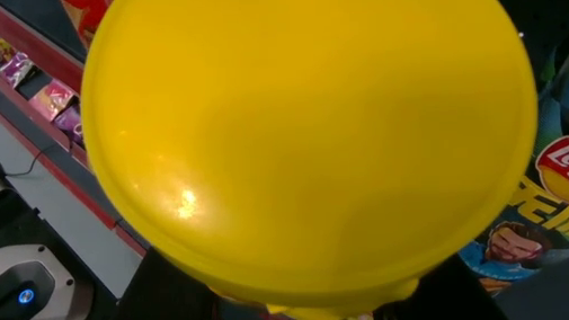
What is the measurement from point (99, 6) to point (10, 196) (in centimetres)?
30.1

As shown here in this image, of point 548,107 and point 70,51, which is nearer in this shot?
point 548,107

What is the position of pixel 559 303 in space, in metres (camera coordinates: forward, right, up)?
(0.284, 0.195, -0.103)

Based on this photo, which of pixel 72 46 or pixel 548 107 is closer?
pixel 548 107

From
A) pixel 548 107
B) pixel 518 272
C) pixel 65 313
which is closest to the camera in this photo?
pixel 548 107

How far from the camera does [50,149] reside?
4.269ft

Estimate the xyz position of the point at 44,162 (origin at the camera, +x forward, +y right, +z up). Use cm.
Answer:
(133.1, -88.8, -1.1)

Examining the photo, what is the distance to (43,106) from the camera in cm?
92.1

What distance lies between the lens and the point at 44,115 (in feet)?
2.987

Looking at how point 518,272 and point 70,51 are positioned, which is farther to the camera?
point 70,51

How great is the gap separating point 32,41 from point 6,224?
9.32 inches

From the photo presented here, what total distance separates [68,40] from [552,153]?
50.0 centimetres

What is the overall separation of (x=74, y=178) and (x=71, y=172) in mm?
26

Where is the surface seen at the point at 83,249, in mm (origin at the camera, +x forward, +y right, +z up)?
(1221, -676, -303)

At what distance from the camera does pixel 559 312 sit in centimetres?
28.1

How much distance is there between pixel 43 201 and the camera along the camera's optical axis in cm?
130.1

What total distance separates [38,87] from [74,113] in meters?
0.168

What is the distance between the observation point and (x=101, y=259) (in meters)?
1.201

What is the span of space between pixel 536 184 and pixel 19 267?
492 millimetres

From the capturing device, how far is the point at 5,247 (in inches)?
16.76

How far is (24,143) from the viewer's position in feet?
4.526

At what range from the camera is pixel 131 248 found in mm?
1202

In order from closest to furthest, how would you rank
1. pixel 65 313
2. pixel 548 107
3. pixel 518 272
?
pixel 548 107 < pixel 518 272 < pixel 65 313
